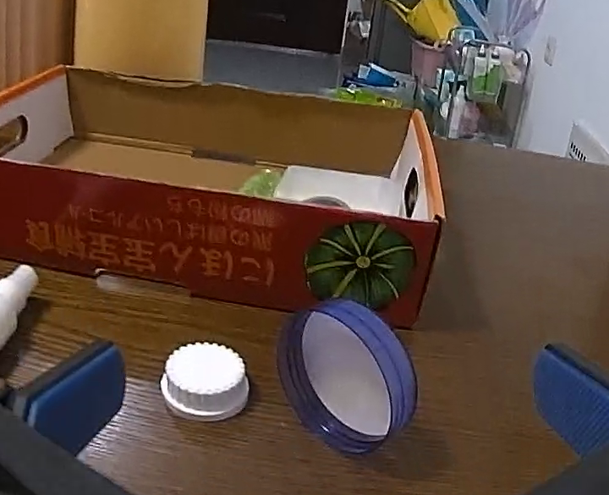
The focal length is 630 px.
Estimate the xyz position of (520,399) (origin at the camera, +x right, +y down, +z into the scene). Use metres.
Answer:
(0.113, 0.082, 0.313)

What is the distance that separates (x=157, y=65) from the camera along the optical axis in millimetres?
591

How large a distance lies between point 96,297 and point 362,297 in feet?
0.502

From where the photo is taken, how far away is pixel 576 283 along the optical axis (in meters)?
0.432

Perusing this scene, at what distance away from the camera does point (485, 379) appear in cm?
32.7

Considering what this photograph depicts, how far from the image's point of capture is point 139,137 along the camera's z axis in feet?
1.844

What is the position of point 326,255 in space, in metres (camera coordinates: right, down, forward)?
(0.012, 0.004, 0.340)

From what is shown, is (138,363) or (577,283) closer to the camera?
(138,363)

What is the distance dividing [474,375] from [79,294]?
22.8cm

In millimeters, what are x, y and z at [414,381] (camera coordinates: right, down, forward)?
(44, 54, 247)

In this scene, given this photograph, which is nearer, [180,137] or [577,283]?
[577,283]

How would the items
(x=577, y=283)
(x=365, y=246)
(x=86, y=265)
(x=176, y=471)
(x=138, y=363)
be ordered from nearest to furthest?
(x=176, y=471)
(x=138, y=363)
(x=365, y=246)
(x=86, y=265)
(x=577, y=283)

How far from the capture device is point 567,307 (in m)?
0.399

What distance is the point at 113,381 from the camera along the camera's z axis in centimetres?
12.1

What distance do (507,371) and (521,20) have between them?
2154 mm

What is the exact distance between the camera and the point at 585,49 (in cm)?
150.2

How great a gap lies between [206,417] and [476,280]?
0.224 m

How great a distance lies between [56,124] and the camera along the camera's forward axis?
53.4 centimetres

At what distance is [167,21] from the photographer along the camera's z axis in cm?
57.5

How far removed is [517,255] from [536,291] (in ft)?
0.182

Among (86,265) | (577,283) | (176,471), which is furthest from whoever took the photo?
(577,283)

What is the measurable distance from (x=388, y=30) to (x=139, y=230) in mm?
2915

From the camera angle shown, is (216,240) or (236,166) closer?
(216,240)
